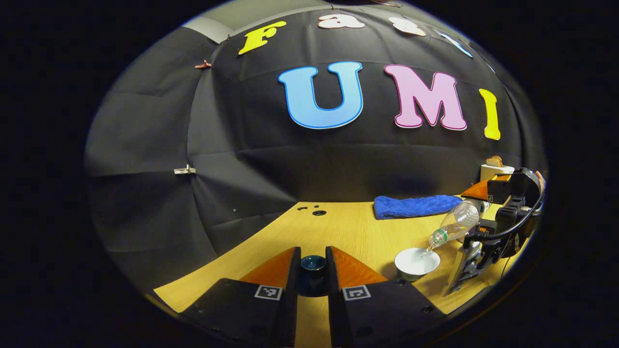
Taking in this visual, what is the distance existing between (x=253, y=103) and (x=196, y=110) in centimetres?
27.4

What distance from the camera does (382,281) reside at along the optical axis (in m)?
0.069

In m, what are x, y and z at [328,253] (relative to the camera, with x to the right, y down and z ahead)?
(0.018, 0.084, 0.127)

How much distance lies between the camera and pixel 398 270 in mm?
168

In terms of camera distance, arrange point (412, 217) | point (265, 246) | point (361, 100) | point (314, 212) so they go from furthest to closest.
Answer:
point (314, 212) → point (361, 100) → point (412, 217) → point (265, 246)

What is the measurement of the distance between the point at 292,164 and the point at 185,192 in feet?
1.574

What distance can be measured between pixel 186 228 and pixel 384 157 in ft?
2.792

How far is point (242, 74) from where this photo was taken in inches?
20.68

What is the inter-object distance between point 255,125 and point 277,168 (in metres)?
0.239

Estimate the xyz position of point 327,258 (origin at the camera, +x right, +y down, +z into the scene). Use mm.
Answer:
(16, 84, 117)

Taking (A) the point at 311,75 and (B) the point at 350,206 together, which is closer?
(A) the point at 311,75

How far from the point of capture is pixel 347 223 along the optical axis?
1.569 ft

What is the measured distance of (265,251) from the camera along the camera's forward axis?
0.321 meters

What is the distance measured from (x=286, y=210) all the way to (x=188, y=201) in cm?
47.1

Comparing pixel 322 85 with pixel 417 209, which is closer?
pixel 417 209

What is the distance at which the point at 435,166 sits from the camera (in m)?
0.457

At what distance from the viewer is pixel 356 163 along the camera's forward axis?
0.563 m

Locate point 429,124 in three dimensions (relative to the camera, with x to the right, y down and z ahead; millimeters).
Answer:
(451, -218, 414)

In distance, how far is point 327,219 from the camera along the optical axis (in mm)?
530

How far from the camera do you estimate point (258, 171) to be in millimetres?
685

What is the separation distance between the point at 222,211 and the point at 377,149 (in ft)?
2.353

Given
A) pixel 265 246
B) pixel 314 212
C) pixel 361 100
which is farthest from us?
pixel 314 212
